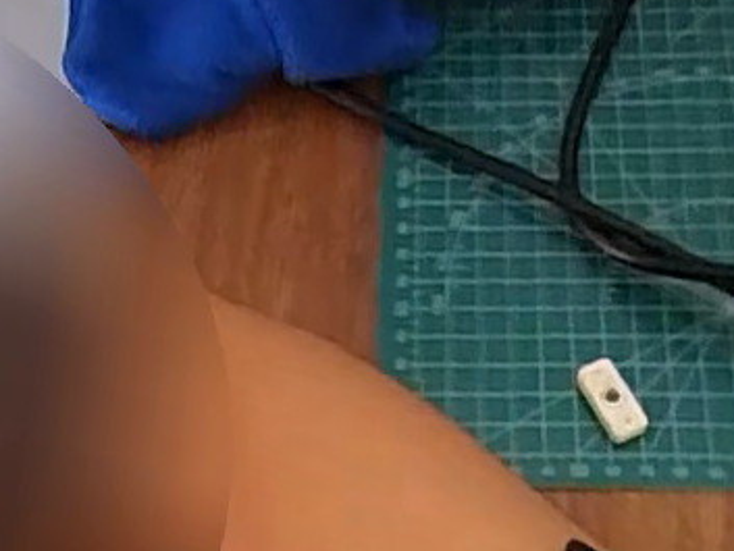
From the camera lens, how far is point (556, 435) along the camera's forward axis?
383 mm

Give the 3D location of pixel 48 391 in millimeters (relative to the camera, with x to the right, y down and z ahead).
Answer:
(-88, 32, 346)

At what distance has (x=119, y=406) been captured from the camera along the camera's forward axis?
0.33 m

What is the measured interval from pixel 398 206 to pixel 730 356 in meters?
0.12

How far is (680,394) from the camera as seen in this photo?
0.39 metres

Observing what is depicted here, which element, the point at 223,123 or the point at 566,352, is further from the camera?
the point at 223,123

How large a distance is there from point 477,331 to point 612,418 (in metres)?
0.05

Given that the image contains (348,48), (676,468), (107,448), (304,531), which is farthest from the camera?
(348,48)

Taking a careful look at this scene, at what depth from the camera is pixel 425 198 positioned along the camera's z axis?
425 mm

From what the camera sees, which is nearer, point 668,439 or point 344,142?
point 668,439

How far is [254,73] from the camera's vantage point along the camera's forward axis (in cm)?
44.6

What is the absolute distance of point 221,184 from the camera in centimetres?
43.4

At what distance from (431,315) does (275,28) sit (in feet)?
0.38

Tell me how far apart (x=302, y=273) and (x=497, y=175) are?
7.5 centimetres

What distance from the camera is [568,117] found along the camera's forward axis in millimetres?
440

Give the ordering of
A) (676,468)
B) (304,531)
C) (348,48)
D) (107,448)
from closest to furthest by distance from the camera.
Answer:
(304,531) → (107,448) → (676,468) → (348,48)

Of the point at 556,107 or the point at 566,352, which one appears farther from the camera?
the point at 556,107

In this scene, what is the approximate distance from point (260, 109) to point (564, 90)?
0.11 metres

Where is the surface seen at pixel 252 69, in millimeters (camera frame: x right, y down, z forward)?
(-41, -73, 445)

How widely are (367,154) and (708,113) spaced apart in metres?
0.12

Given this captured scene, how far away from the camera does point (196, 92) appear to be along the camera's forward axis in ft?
1.49

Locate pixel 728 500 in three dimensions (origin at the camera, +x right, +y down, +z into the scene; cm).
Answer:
(10.8, 6.7, 36.9)

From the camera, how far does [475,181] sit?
16.74 inches
